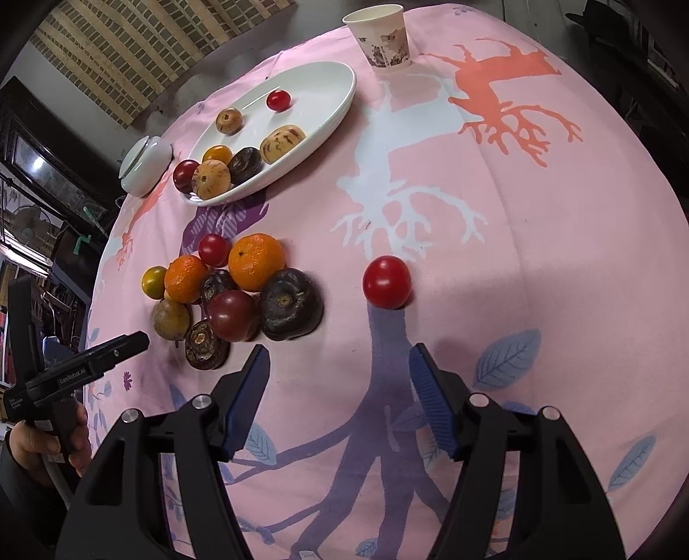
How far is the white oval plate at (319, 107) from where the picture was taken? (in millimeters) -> 263 millimeters.
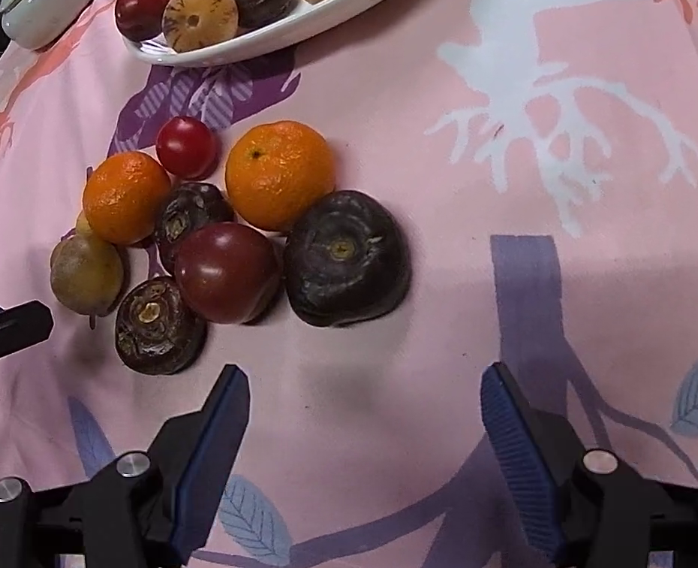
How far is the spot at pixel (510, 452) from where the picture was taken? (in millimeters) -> 95 millimeters.
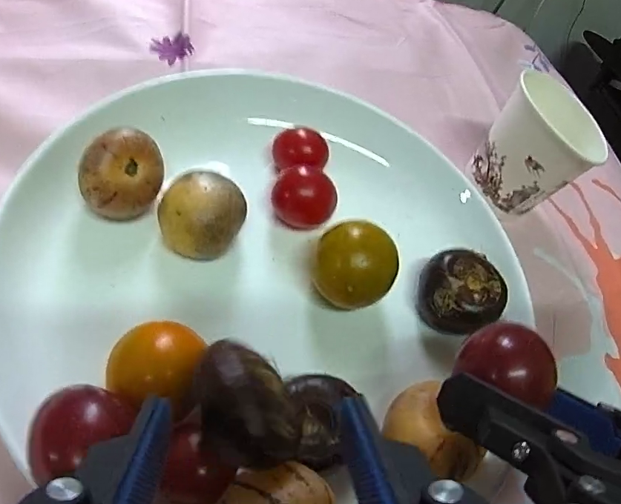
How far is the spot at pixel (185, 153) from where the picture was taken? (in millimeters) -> 229 millimeters.
